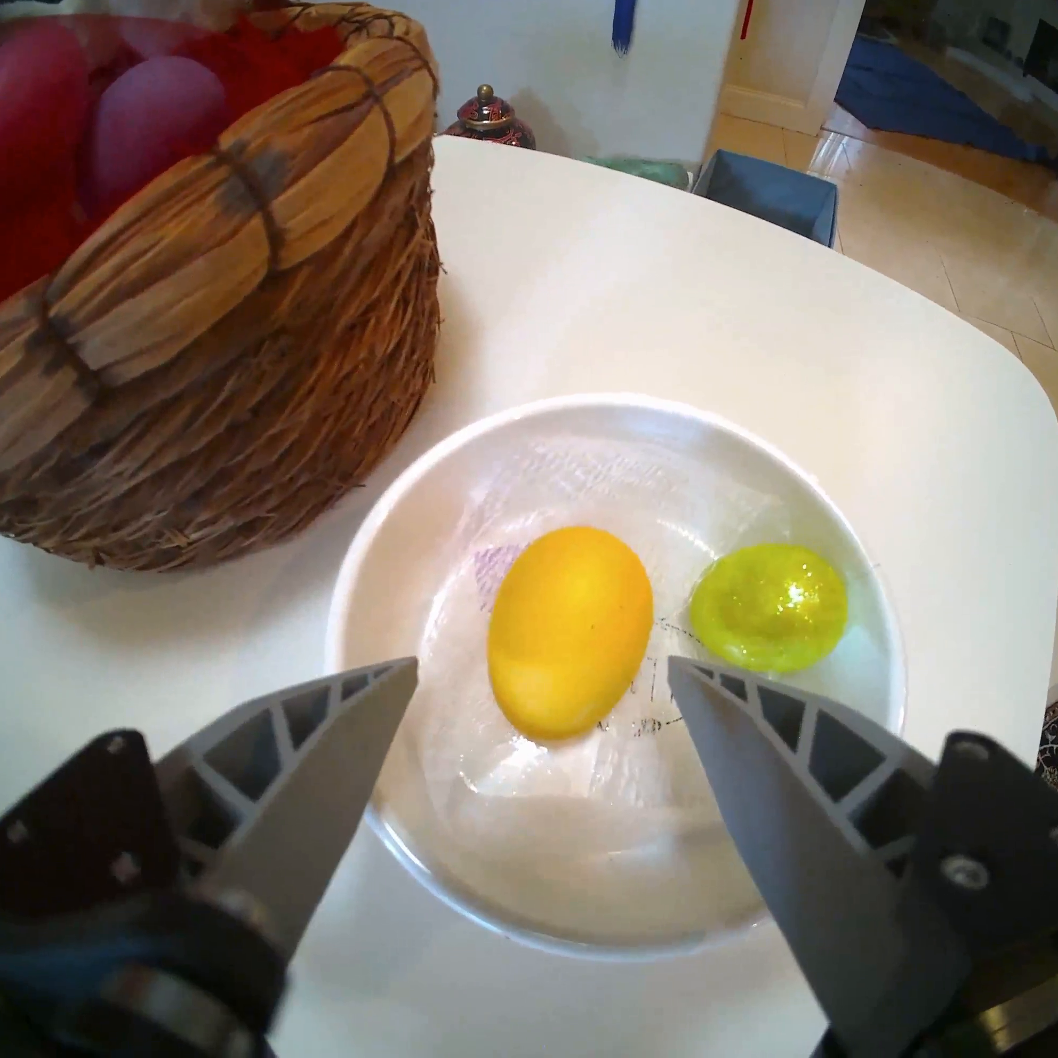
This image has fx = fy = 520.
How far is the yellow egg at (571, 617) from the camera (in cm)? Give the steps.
Real span ≈ 5.4 cm
Edges: (543, 740), (593, 527)
Apparent span = √((593 − 543)² + (740 − 527)²) = 219 px
Depth = focal length × real span / apparent span = 520 × 5.4 / 219 = 12.8 cm
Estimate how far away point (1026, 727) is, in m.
0.156
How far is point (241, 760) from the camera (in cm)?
7.1
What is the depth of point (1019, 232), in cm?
178.1
